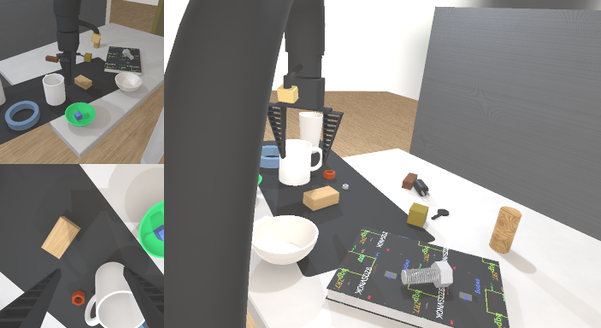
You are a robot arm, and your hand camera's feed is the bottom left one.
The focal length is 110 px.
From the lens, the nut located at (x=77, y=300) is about 0.25 meters away.
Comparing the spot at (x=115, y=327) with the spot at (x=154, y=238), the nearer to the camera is the spot at (x=115, y=327).
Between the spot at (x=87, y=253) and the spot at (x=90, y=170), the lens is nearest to the spot at (x=90, y=170).
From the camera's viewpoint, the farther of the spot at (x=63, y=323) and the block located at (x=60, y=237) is the spot at (x=63, y=323).
